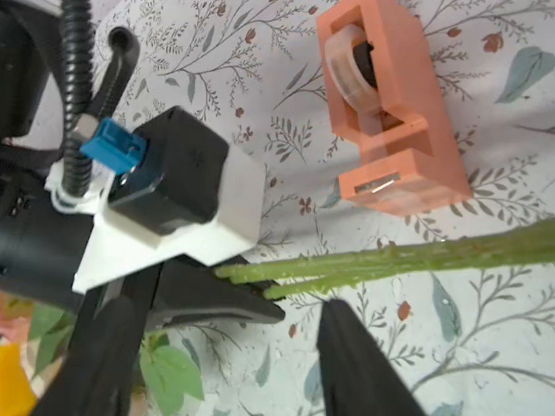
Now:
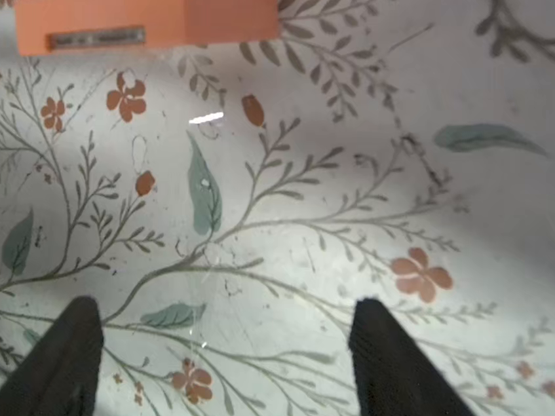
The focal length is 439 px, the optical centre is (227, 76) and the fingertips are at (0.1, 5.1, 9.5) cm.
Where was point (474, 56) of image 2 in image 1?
out of view
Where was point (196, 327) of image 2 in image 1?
out of view
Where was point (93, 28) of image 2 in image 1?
[374, 178]
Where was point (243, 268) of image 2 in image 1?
[485, 362]
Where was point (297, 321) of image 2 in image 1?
[537, 401]
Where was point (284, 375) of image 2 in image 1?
out of view
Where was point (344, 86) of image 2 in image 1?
[520, 218]
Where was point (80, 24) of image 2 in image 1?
[368, 178]
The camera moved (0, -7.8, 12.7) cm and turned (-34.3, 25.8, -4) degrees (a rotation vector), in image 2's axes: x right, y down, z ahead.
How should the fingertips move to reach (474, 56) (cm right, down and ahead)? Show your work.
In image 1: out of view, so can't triangulate
Depth ≈ 11.2 cm
Right of the camera = (x - centre x) · depth / focal length = (474 - 227) · 11.2 / 439 = 6.3 cm
Down from the camera = (y - centre y) · depth / focal length = (56 - 76) · 11.2 / 439 = -0.5 cm
Offset = (right, down, depth) - fingertips = (6.3, -0.5, 11.2) - (0.1, 5.1, 9.5) = (6.2, -5.6, 1.7) cm
Between the fingers? no
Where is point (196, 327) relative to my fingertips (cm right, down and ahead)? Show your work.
In image 1: out of view, so can't triangulate
Depth ≈ 15.3 cm
Right of the camera ≈ -1.1 cm
Down from the camera ≈ 8.2 cm
Offset = (right, down, depth) - fingertips = (-1.1, 8.2, 15.3) - (0.1, 5.1, 9.5) = (-1.2, 3.1, 5.8) cm
Between the fingers? no
